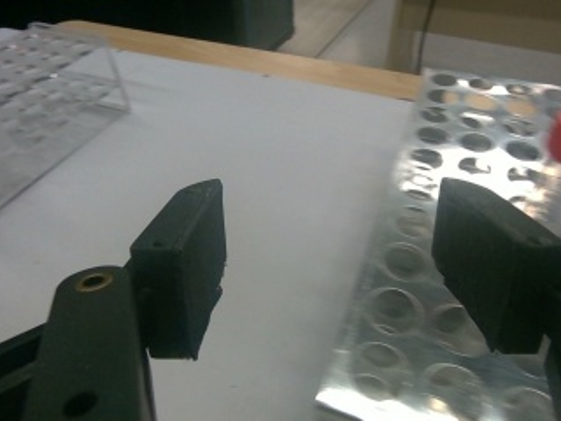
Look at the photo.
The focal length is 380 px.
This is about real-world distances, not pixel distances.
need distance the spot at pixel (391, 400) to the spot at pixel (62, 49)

Measured point to point, the spot at pixel (391, 400) and the spot at pixel (62, 49) are 34.8 centimeters apart.

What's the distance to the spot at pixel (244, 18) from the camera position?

The spot at pixel (244, 18) lies at roughly 152.9 centimeters from the camera.

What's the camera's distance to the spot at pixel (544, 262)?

The estimated depth of the spot at pixel (544, 262) from the camera is 6.9 centimeters.

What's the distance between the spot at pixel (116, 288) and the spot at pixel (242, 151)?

From the spot at pixel (116, 288) to the spot at pixel (242, 151) it is 26.4 centimeters.

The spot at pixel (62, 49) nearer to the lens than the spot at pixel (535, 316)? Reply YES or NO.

NO

